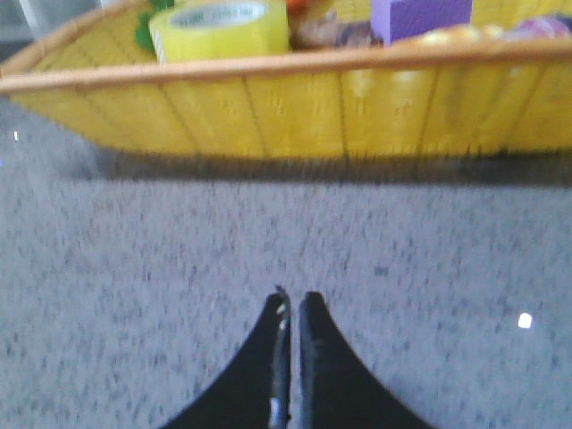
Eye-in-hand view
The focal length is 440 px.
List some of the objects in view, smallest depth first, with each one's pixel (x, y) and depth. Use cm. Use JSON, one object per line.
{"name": "yellow basket", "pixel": [90, 77], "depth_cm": 21.9}
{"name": "yellow tape roll", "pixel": [235, 28], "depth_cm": 32.2}

